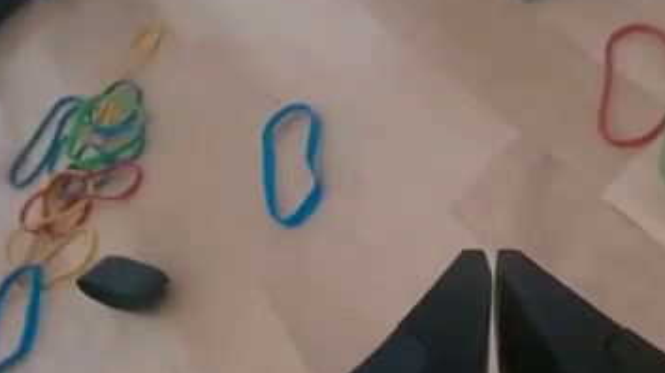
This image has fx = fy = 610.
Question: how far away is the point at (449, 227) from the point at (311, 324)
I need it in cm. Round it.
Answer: 8 cm

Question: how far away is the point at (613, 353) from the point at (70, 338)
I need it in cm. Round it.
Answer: 35 cm

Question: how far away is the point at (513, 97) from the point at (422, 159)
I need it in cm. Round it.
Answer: 5 cm

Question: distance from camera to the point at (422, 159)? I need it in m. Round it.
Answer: 0.29 m

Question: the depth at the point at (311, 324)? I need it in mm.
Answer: 282 mm

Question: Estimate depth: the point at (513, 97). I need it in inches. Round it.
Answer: 11 in

